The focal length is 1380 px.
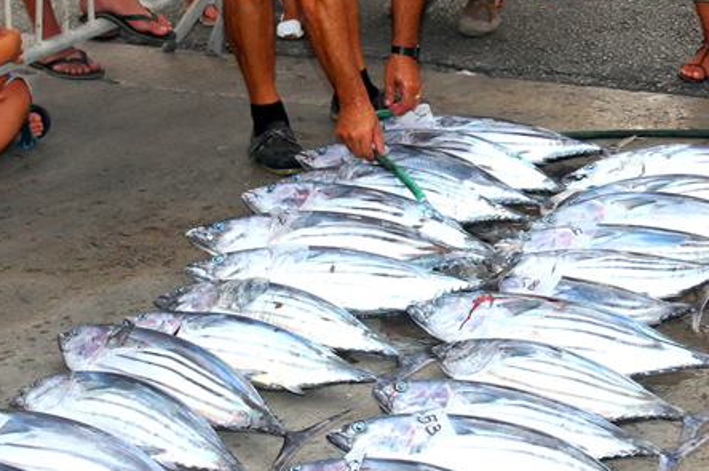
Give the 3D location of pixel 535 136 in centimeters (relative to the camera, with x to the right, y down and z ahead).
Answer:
(64, -35, 481)

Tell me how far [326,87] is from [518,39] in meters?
1.16

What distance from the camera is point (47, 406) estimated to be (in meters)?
3.28

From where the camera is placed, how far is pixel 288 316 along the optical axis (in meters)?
3.70

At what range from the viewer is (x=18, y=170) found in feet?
16.4

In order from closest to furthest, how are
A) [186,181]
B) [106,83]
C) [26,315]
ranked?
[26,315] < [186,181] < [106,83]

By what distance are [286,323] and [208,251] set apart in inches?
25.0

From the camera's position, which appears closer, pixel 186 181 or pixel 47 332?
pixel 47 332

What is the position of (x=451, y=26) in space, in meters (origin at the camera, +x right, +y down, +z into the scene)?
(0.47, -1.02, 6.69)

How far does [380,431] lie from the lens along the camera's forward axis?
311cm

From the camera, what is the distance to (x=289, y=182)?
451 cm

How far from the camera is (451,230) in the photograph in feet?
13.8

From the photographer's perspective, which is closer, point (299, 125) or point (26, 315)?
point (26, 315)

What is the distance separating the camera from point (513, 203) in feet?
14.6

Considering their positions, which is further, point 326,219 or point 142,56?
point 142,56

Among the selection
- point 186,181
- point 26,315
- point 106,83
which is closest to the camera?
point 26,315

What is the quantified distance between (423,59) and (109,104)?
1.44m

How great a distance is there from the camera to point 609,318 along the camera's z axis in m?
3.53

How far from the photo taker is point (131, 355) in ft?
11.3

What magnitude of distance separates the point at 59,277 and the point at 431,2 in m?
3.21

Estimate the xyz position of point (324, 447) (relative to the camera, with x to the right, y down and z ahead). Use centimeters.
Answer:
(-7, 50, 330)

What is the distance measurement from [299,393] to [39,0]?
2478 mm

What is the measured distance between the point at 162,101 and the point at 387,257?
6.51ft
